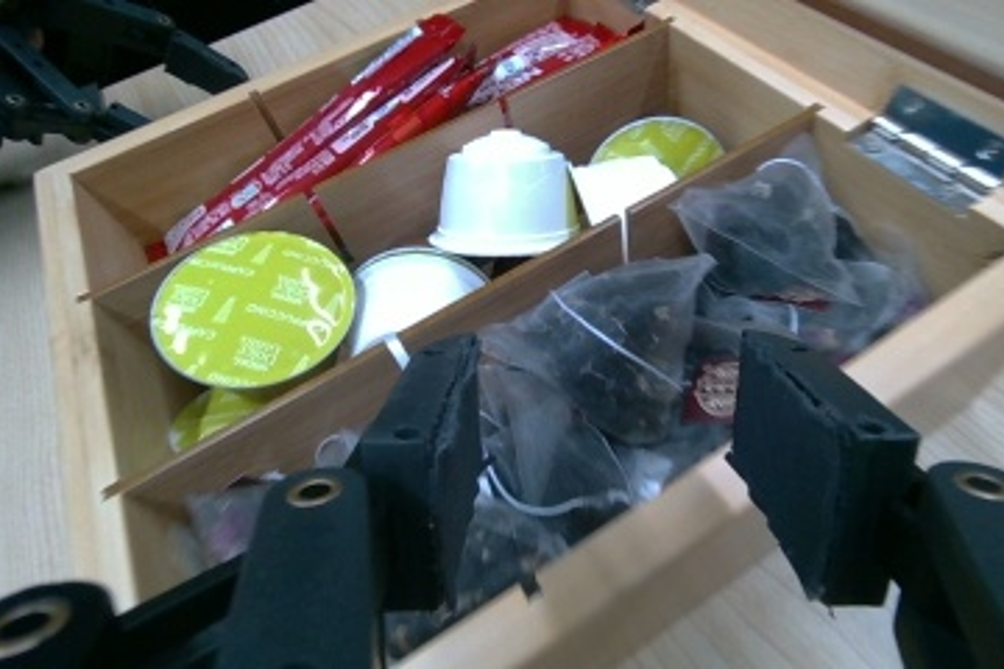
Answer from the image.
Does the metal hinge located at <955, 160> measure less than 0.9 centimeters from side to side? No.
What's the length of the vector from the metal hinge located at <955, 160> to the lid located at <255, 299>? 19.4 centimeters.
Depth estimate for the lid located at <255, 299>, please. 16.9 centimeters.
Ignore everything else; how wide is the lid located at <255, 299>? 5.3 centimeters.
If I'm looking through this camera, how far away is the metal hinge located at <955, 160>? 15.9 centimeters.
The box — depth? 20.4 centimeters.
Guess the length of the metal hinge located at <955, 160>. 3.8 centimeters.
